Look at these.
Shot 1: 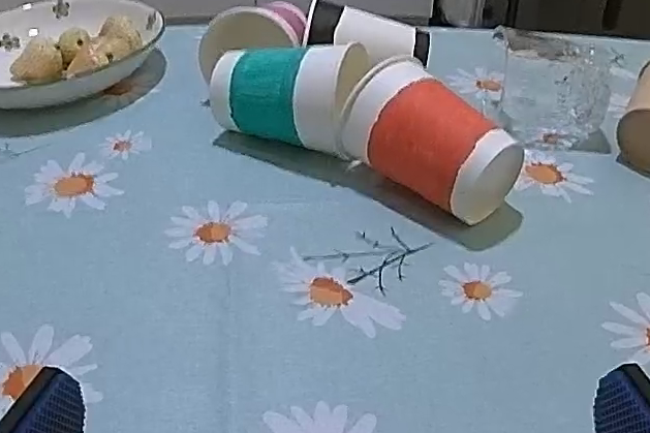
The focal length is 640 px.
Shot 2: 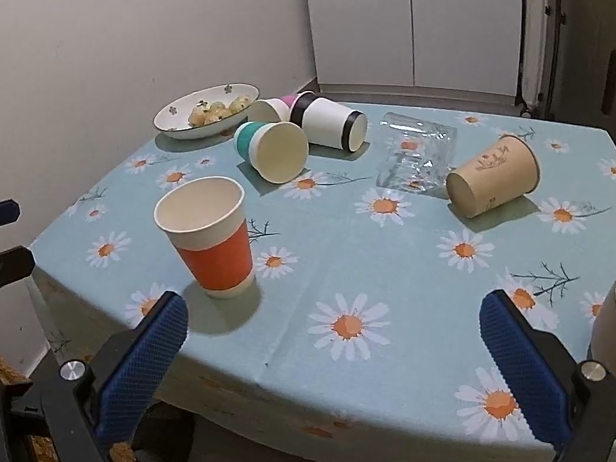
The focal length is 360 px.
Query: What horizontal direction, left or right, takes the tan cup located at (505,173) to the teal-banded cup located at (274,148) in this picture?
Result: left
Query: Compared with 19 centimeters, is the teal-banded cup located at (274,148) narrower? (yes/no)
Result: yes
